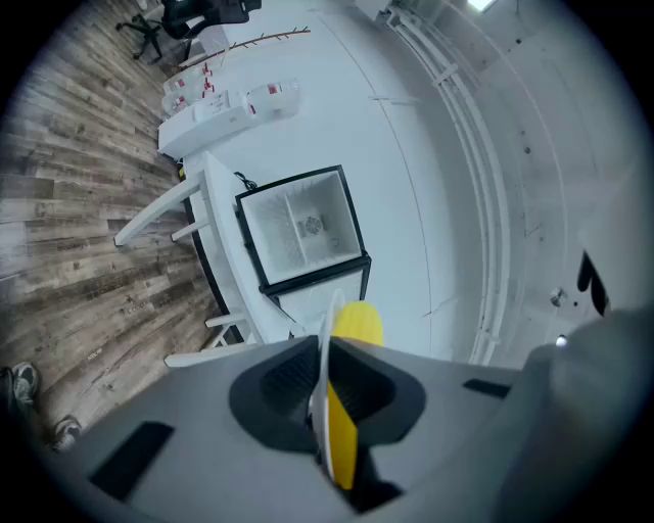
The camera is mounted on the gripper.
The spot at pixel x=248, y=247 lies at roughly 58 centimetres from the camera.
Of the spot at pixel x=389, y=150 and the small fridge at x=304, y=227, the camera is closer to the small fridge at x=304, y=227.
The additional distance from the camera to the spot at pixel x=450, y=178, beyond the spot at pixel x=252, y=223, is 77 centimetres.
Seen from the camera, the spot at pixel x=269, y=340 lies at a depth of 53 centimetres.
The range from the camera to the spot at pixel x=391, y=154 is 125 centimetres.
